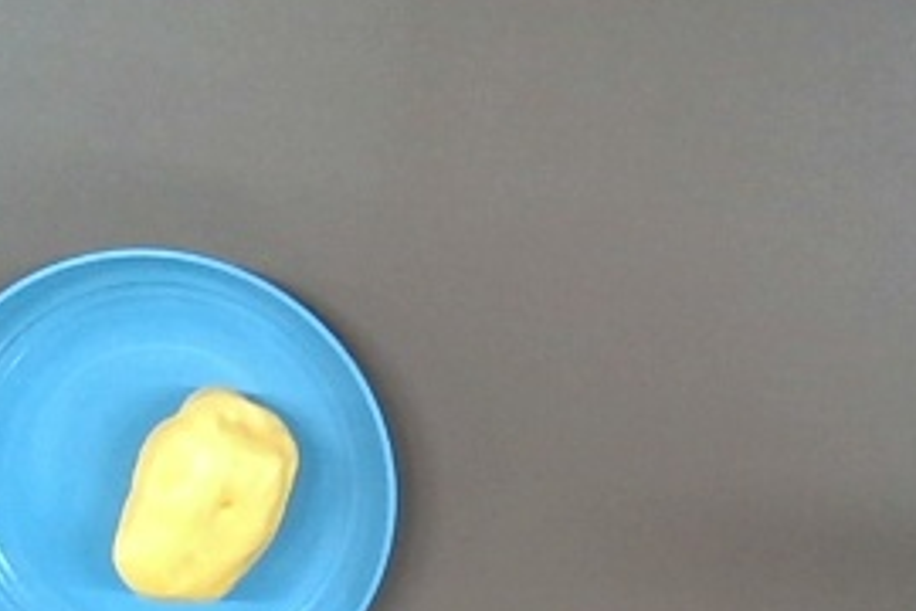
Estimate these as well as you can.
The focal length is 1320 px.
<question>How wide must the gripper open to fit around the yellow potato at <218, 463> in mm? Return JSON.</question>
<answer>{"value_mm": 59}</answer>
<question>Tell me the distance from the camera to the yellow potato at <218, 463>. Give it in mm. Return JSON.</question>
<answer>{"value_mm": 504}</answer>
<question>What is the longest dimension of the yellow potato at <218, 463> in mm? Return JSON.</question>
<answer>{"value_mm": 84}</answer>
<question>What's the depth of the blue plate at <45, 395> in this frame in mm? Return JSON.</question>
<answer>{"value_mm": 544}</answer>
